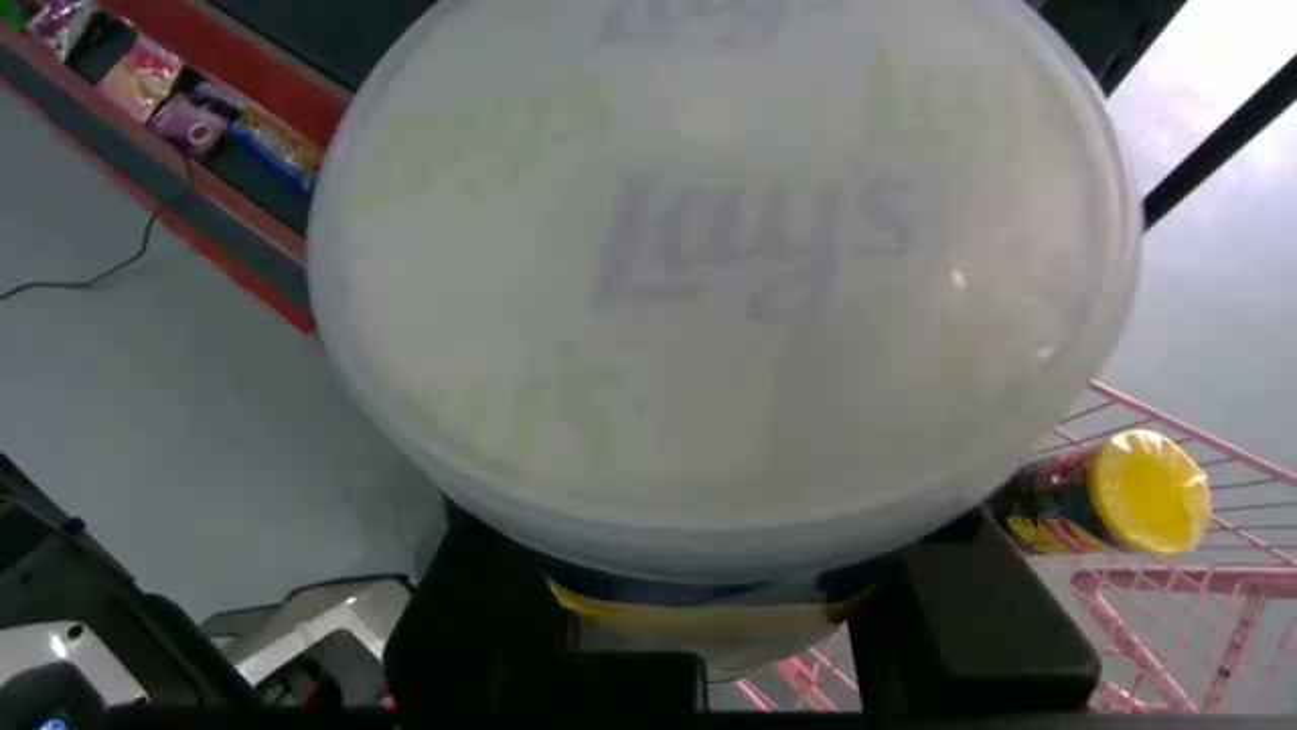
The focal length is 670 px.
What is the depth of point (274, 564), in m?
1.132
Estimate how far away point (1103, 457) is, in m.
0.388
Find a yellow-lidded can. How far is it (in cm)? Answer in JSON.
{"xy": [1113, 497], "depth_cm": 38.0}
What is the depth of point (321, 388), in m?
1.234
